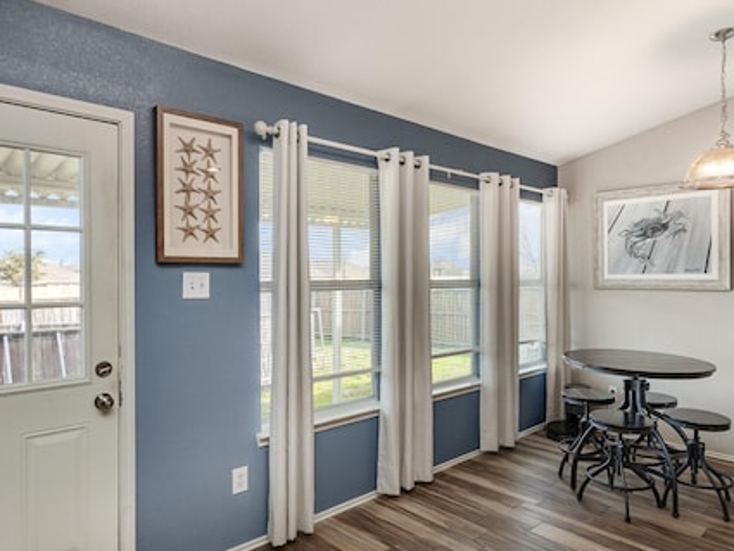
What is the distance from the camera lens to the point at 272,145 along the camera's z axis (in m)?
2.61

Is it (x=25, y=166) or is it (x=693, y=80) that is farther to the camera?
(x=693, y=80)

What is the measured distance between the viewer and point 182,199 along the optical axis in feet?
7.56

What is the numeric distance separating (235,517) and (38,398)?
41.4 inches

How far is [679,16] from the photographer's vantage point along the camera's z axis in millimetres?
2462

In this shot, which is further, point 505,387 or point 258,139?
point 505,387

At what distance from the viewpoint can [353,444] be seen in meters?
2.97

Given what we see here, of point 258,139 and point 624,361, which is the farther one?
point 624,361

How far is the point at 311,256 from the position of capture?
284cm

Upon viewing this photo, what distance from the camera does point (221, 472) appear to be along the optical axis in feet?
8.00

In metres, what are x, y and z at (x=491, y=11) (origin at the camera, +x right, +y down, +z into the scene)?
(0.58, -1.23, 2.34)

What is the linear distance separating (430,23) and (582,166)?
2.58 metres

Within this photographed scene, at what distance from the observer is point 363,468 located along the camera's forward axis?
9.91 feet

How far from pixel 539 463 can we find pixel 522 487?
1.52 ft

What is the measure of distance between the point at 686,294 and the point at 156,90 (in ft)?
12.5

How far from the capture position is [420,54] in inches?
104

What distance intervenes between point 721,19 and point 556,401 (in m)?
3.05

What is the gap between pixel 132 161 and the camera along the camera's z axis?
2.17 meters

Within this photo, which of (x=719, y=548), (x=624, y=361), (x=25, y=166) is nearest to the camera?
(x=25, y=166)

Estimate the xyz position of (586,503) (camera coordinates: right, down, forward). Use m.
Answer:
(1.30, 1.35, 2.90)

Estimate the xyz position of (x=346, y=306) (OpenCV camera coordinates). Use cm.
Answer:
(-11, 19, 301)

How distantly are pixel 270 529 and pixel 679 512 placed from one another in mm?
2277

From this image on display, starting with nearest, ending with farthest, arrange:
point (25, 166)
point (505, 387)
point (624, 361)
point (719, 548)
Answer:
point (25, 166)
point (719, 548)
point (624, 361)
point (505, 387)
